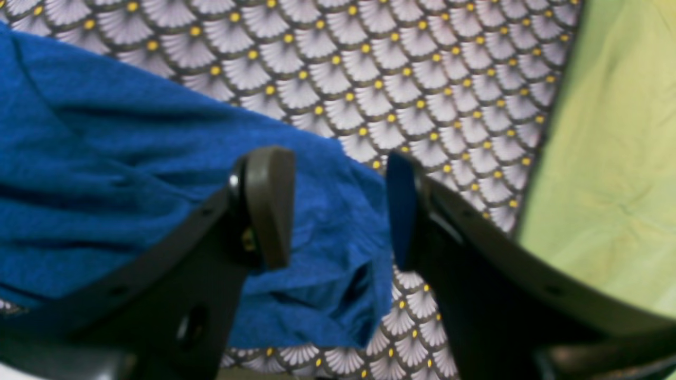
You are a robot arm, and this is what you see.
Tell me how far into the scene the T-shirt at (106, 159) sits, measured from the camera.
Answer:
Looks like 17.3 centimetres.
I want to know how far pixel (548, 181) is from the camera.
Answer:
Close to 26.6 centimetres.
what is distance between the T-shirt at (106, 159) and pixel (266, 49)
Answer:
It's about 12.3 centimetres.
Pixel (7, 163): less than 10 centimetres from camera? (Y/N)
Answer:
N
Pixel (106, 143) to pixel (7, 163), how far?
Answer:
They're about 4.9 centimetres apart.
Estimate depth: pixel (103, 254).
Answer:
I'd estimate 17.2 centimetres.
